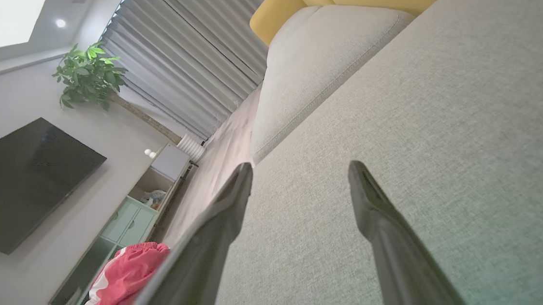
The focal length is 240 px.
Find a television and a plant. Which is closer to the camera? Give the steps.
Television: at (30, 183), depth: about 185.8 cm
Plant: at (86, 75), depth: about 264.3 cm
Comparison: 185.8 < 264.3
Closer to the camera: television
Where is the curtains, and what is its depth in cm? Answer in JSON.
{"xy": [195, 49], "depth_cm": 343.1}
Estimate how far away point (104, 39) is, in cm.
327.6
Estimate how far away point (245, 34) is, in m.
3.378
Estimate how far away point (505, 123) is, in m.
0.157
